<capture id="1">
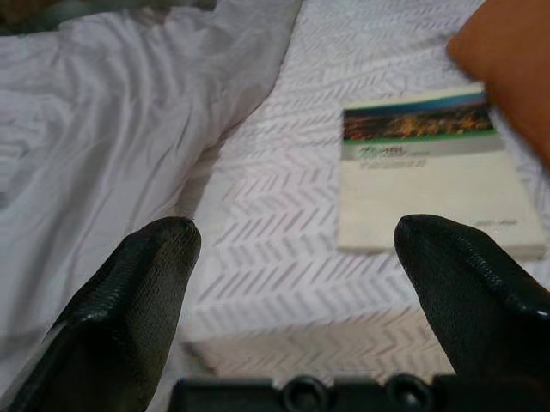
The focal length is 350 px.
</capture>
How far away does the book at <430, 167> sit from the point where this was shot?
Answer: 16.6 inches.
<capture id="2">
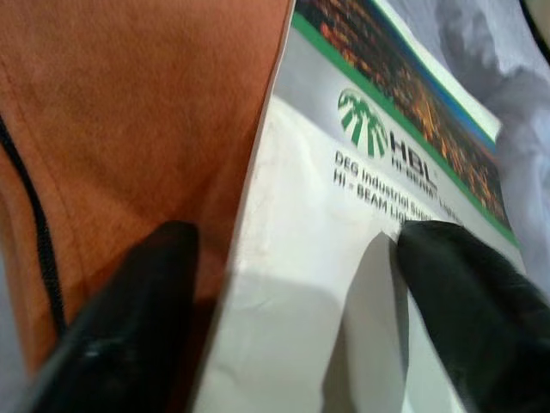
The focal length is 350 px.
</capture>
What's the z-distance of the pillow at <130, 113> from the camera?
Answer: Close to 4.0 inches.
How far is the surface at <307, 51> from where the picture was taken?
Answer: 4.5 inches from the camera.
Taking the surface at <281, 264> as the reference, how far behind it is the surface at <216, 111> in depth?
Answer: Something like 1.1 inches.
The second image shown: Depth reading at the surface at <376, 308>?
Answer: The camera is 3.8 inches from the surface at <376, 308>.
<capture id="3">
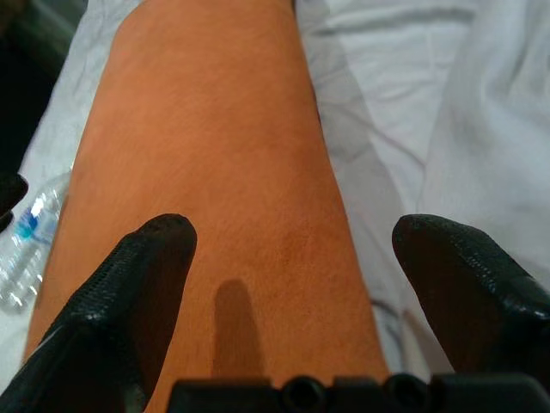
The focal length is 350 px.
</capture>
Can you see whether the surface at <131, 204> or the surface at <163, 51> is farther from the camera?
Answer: The surface at <163, 51> is the farther one.
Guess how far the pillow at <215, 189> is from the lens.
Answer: About 6.7 inches.
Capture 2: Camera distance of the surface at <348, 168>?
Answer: That's 4.3 inches.
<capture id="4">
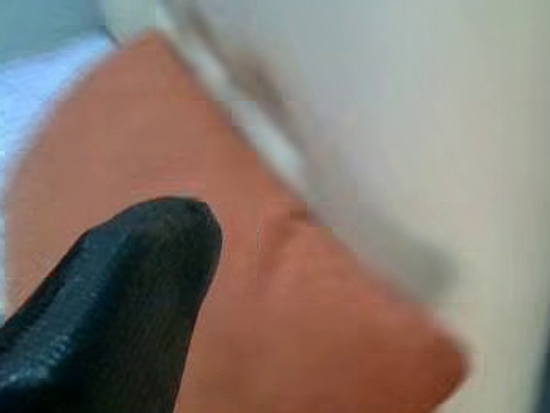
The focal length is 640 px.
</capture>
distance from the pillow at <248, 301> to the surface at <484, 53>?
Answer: I'd say 5.7 inches.
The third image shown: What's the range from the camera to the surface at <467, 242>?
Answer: 3.0 inches.
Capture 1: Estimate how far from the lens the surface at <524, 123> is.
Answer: Depth: 15.9 inches.
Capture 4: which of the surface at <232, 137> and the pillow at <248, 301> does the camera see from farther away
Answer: The surface at <232, 137> is further.
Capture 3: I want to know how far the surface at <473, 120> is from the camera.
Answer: Roughly 7.6 inches from the viewpoint.
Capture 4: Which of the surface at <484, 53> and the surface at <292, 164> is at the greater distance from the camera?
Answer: The surface at <292, 164> is farther.
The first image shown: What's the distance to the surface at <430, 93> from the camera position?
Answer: The surface at <430, 93> sits about 20.4 inches away.
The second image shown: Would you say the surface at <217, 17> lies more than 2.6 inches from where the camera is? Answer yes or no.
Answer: Yes.
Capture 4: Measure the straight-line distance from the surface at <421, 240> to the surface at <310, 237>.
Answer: Looks like 2.3 inches.
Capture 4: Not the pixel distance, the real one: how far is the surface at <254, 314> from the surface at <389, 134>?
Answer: Best guess: 3.8 inches.
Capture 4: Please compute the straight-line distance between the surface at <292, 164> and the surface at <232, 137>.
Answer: About 2.9 inches apart.
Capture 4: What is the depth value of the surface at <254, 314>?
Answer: The depth is 11.0 inches.
